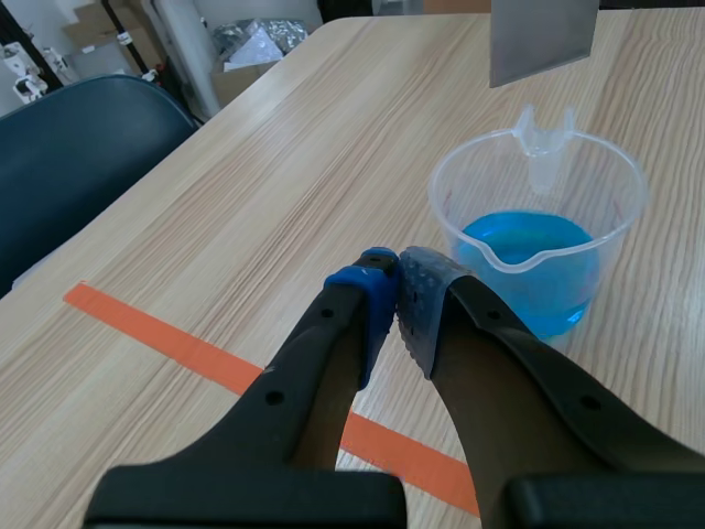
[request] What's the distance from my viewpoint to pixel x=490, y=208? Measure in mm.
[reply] 259 millimetres
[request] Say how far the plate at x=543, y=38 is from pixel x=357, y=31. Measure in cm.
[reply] 48.8 centimetres
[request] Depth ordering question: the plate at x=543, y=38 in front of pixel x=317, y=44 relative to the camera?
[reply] yes
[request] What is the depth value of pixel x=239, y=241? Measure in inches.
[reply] 13.8 inches
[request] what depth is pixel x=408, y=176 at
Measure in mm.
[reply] 361 millimetres
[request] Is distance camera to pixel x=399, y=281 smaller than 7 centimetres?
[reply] no
